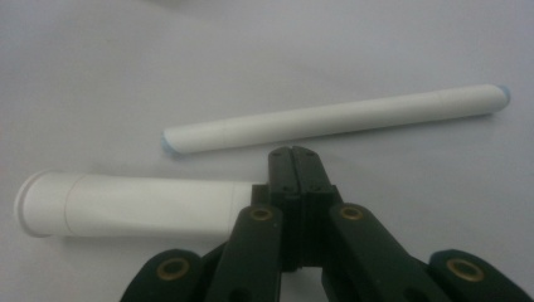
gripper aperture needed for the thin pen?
1.2 centimeters
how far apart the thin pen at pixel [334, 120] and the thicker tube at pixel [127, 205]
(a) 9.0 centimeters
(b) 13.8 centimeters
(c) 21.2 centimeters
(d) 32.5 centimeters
a
